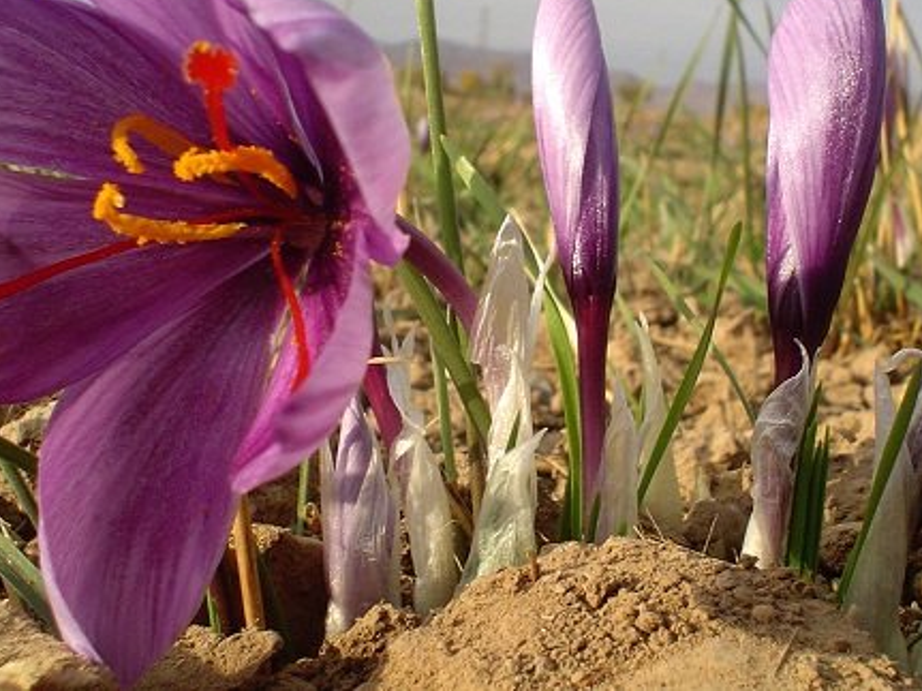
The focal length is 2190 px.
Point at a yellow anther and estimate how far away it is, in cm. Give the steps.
Position in the image: (155, 225)
Opposite edges: (95, 208), (236, 234)
Size in the image = sqrt((236 - 95)**2 + (234 - 208)**2) = 143 px
Actual size ~ 1.3 cm
Distance = focal length * actual size / size in the image = 2190 * 1.3 / 143 = 19.9 cm
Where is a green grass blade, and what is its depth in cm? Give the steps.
Position in the image: (692, 366)
Opposite edges: (642, 499), (741, 223)
Size in the image = sqrt((741 - 642)**2 + (499 - 223)**2) = 293 px
Actual size ~ 3.1 cm
Distance = focal length * actual size / size in the image = 2190 * 3.1 / 293 = 23.2 cm
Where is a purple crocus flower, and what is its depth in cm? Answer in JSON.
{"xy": [578, 178], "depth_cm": 22.5}
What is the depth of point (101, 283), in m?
0.217
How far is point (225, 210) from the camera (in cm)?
22.2
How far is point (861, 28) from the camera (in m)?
0.221
